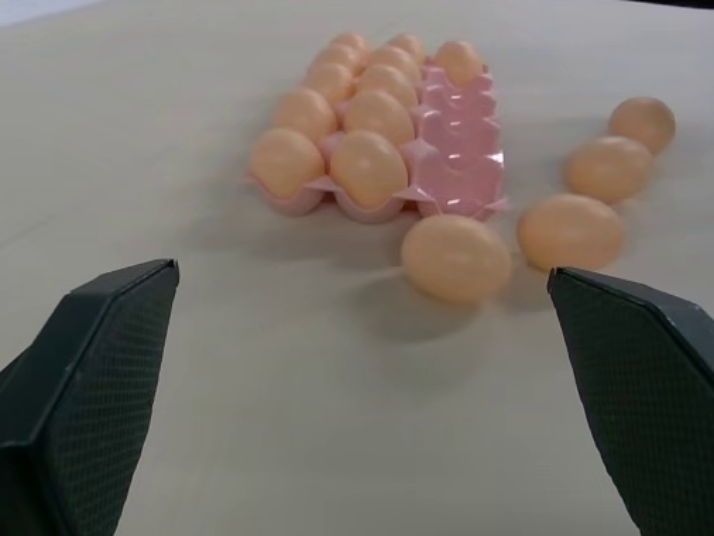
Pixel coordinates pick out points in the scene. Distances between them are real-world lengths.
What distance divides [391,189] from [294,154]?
0.053 meters

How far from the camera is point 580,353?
0.095 m

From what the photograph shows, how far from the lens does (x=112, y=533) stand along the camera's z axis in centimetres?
7.2

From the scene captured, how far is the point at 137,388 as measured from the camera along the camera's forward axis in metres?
0.080

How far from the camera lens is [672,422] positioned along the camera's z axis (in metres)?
0.071

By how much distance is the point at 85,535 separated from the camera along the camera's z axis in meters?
0.065

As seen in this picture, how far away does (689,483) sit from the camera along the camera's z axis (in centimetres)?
6.8

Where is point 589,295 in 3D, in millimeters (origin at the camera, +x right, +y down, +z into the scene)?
(37, 4, 92)

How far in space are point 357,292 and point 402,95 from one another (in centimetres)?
15.1

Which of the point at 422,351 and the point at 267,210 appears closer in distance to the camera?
the point at 422,351

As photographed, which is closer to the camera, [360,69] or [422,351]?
[422,351]

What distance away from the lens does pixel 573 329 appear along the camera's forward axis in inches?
3.86

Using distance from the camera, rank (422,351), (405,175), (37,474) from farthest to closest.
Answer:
(405,175)
(422,351)
(37,474)

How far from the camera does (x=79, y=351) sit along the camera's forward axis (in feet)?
0.210

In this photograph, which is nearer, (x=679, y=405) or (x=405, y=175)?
(x=679, y=405)

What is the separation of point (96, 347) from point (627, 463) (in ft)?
0.238

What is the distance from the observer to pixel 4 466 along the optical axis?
5.5 cm

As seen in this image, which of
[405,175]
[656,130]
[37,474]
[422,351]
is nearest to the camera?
[37,474]

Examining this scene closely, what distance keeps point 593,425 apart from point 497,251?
0.509ft

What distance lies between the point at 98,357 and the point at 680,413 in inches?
2.81

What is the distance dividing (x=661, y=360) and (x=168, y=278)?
7.7 centimetres

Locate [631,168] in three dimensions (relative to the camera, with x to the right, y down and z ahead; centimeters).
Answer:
(14.9, -5.4, 30.7)

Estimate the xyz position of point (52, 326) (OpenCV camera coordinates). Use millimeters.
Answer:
(-38, 7, 68)
